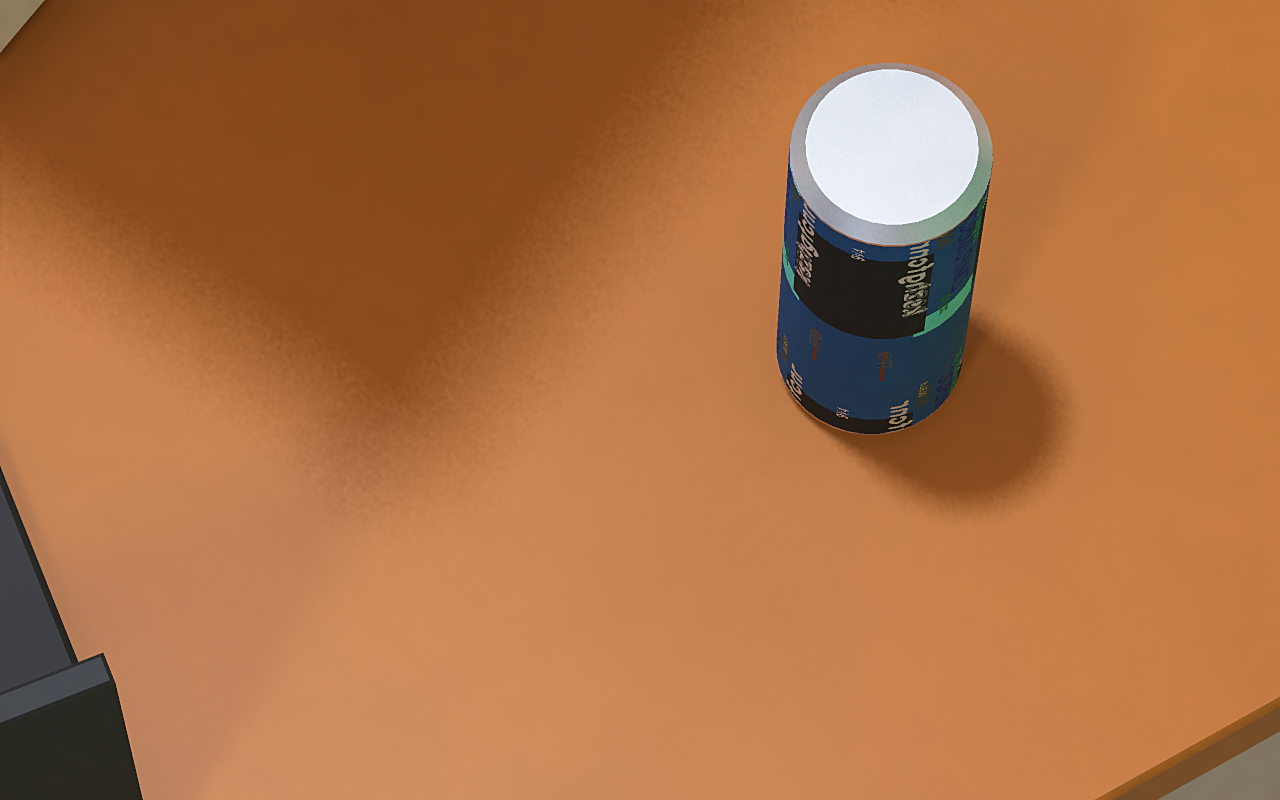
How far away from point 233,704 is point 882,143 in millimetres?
245

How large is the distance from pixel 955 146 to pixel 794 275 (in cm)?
6.9

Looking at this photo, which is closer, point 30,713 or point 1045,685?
point 30,713

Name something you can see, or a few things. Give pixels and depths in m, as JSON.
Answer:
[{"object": "can", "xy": [881, 246], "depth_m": 1.261}]

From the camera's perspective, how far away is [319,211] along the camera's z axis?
1.407 meters

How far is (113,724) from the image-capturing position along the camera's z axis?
3.824ft

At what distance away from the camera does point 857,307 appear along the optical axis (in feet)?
4.259

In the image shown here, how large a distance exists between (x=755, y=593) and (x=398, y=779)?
0.370 ft

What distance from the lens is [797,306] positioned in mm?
1325

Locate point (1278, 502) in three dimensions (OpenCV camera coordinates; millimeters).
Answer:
(180, 29, 1372)

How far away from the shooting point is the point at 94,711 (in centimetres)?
114.7

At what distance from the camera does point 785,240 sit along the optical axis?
1311 mm

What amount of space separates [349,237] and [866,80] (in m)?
0.197

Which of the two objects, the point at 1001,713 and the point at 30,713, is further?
the point at 1001,713

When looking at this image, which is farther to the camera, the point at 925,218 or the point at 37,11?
the point at 37,11

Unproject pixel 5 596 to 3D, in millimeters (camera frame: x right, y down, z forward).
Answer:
(-175, 54, 1347)

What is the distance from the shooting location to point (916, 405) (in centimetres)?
136.3

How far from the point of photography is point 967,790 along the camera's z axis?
1.338 meters
